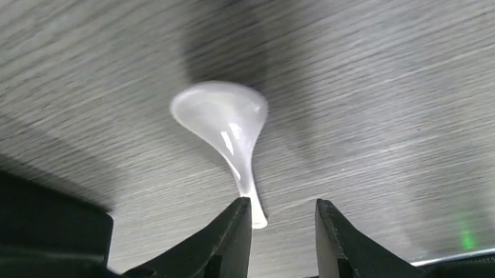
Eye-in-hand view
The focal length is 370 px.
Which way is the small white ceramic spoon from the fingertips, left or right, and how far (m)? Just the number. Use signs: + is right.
-0.016

